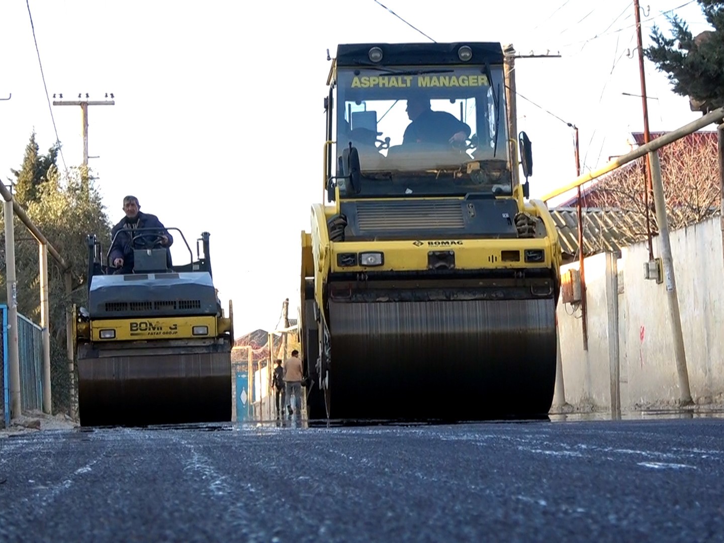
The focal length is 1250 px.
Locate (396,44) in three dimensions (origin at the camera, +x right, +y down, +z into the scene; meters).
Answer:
(0.35, -2.30, 12.72)

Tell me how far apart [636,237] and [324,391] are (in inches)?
759

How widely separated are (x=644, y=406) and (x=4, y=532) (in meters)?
18.0

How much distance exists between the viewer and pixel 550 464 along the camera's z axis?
4.33 m

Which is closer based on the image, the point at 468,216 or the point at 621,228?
the point at 468,216

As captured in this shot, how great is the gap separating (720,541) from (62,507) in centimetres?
188

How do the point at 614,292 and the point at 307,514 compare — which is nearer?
the point at 307,514

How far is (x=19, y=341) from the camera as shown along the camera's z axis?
17.4 m

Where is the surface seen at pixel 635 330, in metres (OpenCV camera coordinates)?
(4.76, 1.03, 21.73)

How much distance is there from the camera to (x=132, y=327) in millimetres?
14355

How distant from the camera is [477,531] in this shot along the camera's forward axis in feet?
8.76

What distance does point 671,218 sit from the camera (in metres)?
31.6

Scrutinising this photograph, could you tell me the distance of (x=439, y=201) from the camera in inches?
471

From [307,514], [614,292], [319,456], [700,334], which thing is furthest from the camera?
[614,292]

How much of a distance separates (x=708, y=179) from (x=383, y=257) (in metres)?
23.3

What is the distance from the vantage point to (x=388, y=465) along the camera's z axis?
182 inches

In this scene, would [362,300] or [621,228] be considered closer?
[362,300]

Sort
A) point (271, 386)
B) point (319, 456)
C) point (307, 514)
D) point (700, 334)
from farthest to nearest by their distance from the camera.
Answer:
point (271, 386)
point (700, 334)
point (319, 456)
point (307, 514)

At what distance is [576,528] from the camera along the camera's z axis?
8.76 ft

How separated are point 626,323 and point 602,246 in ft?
23.6

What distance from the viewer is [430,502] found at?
128 inches

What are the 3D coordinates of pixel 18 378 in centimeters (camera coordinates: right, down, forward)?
(-436, 136, 1607)

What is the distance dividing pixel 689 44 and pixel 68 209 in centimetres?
1985
